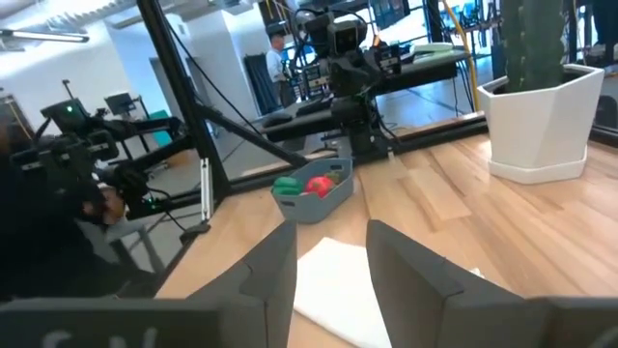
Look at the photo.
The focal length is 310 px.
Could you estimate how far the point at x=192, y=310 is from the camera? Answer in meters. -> 0.035 meters
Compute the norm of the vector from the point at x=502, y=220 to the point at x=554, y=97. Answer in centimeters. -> 16.3 centimeters
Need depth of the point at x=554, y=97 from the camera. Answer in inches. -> 14.9 inches
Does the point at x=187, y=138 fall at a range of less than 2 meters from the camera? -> yes
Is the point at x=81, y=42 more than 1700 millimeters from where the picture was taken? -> yes
